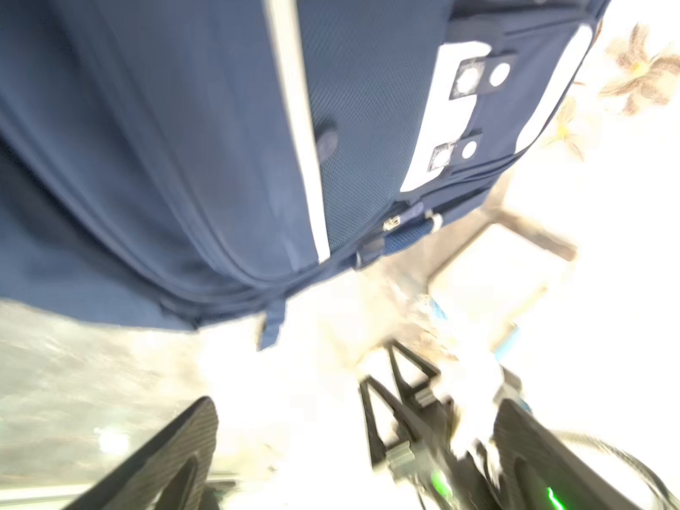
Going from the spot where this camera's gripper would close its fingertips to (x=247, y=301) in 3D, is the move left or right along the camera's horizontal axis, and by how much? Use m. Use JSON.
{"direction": "left", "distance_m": 0.082}

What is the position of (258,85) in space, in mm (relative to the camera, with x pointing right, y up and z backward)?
(-30, 58, -105)

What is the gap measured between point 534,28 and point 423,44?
116 mm

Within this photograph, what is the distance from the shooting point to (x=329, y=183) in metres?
0.166

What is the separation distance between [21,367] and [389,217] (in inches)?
10.84

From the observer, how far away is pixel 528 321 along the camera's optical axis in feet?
1.414

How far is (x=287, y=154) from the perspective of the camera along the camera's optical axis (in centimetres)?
13.4

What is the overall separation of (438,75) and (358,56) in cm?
6.9

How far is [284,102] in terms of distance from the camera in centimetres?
11.7

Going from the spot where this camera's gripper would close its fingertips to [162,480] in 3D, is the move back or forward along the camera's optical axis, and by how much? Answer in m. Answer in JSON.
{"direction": "back", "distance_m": 0.021}

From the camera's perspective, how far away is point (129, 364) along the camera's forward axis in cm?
24.3

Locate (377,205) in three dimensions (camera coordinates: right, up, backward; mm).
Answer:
(30, 36, -219)

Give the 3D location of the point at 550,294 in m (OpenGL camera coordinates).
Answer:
(0.335, -0.059, -0.443)

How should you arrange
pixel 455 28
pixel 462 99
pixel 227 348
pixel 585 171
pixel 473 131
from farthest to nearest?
pixel 585 171 > pixel 227 348 > pixel 473 131 > pixel 462 99 > pixel 455 28

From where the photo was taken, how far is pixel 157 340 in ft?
0.799

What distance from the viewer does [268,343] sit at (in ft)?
1.161

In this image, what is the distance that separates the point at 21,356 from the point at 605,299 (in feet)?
2.722

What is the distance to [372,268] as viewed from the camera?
1.334 feet

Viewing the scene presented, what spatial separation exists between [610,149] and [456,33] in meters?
0.440

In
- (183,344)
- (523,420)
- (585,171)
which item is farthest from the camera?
(585,171)

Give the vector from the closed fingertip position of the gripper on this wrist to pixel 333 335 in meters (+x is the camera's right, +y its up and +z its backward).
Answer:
(-0.012, -0.073, -0.373)

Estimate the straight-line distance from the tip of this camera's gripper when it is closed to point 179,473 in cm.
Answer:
5.1

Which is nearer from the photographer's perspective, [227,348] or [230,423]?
[227,348]

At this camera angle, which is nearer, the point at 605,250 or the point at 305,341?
the point at 305,341

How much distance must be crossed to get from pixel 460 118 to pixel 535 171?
43.7cm

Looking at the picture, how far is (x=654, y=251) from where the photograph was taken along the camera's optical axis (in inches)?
17.73

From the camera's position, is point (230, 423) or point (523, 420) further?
point (230, 423)
